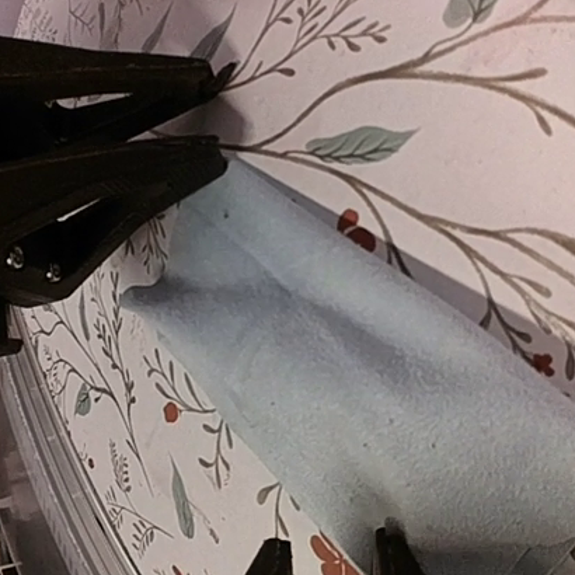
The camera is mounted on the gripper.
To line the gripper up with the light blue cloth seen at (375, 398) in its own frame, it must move 3.2 cm up.
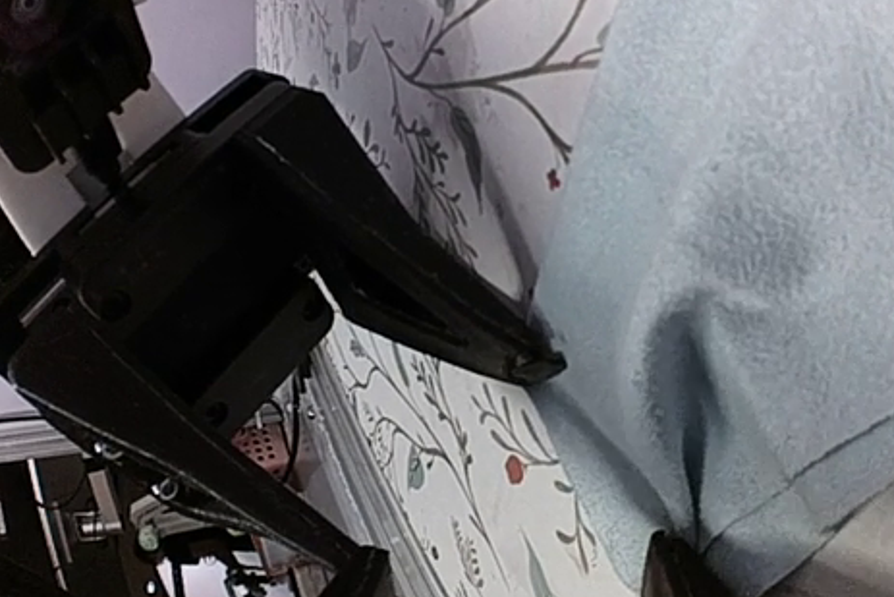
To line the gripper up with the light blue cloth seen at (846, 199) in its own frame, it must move 6.4 cm up.
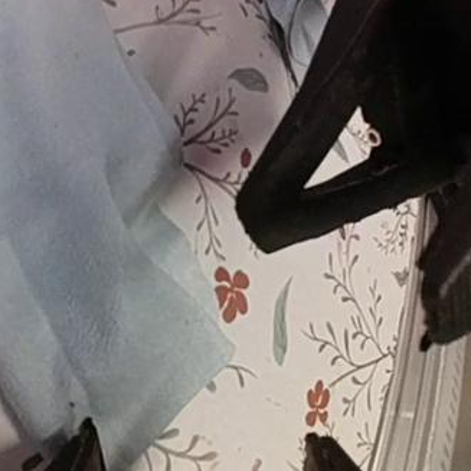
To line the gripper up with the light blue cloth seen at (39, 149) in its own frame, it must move 5.5 cm up.
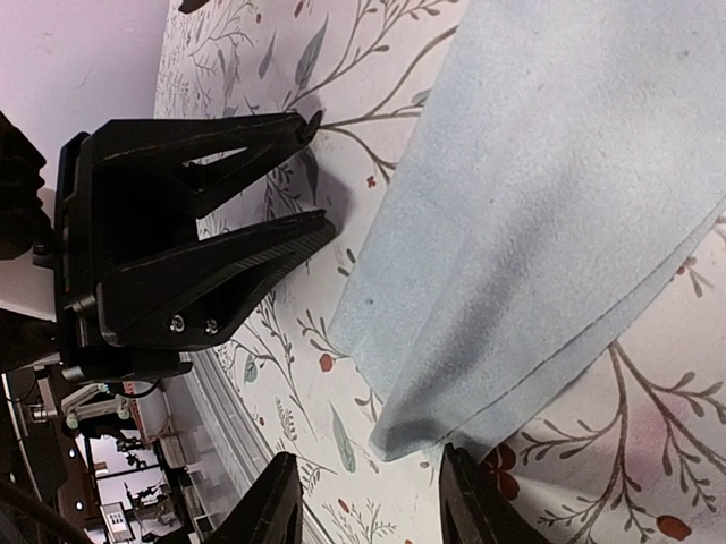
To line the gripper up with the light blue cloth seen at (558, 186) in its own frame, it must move 7.3 cm up.
